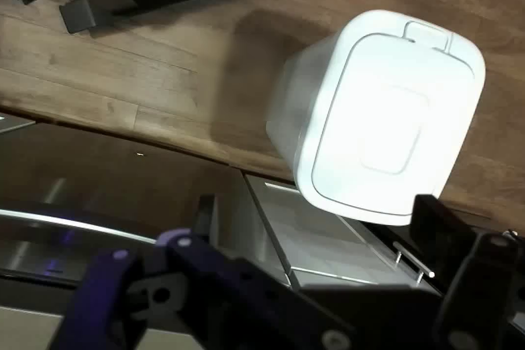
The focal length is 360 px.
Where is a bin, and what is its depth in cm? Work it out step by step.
Position in the image: (389, 124)
Edges: (331, 212), (407, 16)
Apparent size = √((407 - 331)² + (212 - 16)²) = 210 px
True size ≈ 38.1 cm
Distance = focal length · true size / apparent size = 360 · 38.1 / 210 = 65.3 cm
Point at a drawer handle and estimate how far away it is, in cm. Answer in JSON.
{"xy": [414, 260], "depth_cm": 74.8}
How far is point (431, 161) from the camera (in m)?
0.703
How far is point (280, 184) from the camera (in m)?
1.156
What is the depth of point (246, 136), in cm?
123.4
